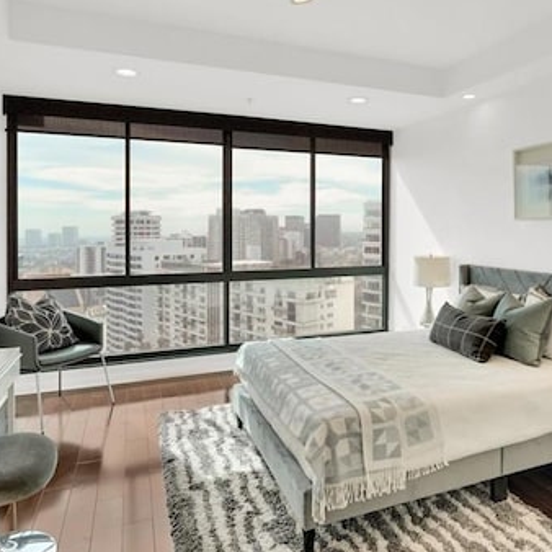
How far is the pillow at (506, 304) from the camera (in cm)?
339.5
